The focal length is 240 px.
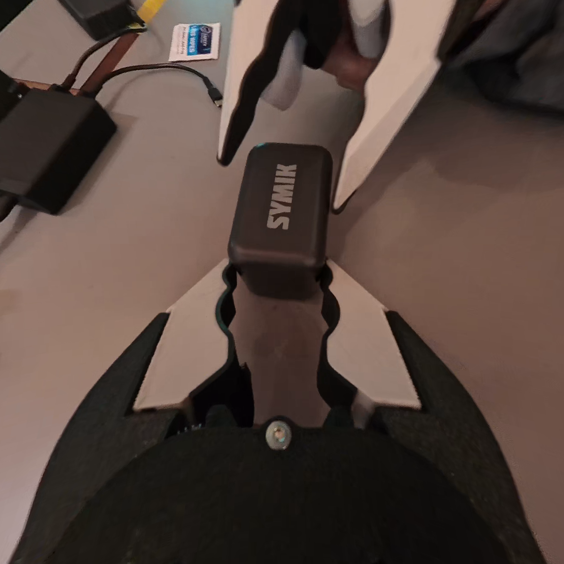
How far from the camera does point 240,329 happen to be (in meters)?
0.16

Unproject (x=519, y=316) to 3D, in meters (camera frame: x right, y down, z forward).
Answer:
(0.151, 0.022, 0.150)

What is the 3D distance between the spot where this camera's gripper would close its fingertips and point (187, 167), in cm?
12.8

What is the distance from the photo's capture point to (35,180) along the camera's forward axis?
17.4 centimetres

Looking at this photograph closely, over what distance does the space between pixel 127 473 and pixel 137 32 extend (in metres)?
0.39

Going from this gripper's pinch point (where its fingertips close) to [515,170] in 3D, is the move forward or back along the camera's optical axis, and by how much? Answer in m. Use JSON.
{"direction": "forward", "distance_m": 0.031}

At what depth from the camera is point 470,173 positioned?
186mm

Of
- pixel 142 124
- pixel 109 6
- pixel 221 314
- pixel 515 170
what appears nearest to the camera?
pixel 221 314

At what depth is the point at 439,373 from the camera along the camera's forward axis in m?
0.07

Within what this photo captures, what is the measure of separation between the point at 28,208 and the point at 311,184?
9.48 inches

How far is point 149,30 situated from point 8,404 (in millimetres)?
385

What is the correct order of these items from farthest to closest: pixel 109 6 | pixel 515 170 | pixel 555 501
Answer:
1. pixel 109 6
2. pixel 515 170
3. pixel 555 501

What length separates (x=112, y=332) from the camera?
162 millimetres

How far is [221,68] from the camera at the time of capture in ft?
0.80

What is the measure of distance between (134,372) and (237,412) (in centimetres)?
9.0

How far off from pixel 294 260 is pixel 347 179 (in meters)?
0.04

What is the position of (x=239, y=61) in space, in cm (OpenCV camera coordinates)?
(-2.0, -10.3, 11.1)

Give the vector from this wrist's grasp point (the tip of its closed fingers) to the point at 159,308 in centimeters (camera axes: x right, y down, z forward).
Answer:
(-8.6, 3.3, 1.3)

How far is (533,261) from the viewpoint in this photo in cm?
16.0

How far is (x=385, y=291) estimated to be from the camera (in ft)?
0.53

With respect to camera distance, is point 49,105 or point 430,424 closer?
point 430,424

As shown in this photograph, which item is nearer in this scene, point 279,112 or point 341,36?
point 341,36

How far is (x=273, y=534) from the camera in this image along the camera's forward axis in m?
0.04

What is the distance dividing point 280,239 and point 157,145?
186mm

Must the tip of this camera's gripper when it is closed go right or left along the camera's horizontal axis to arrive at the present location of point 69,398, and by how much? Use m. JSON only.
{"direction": "left", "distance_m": 0.135}

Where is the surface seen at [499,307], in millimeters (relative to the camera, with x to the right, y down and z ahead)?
(140, 16, 152)

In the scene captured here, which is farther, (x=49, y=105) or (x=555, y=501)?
(x=49, y=105)
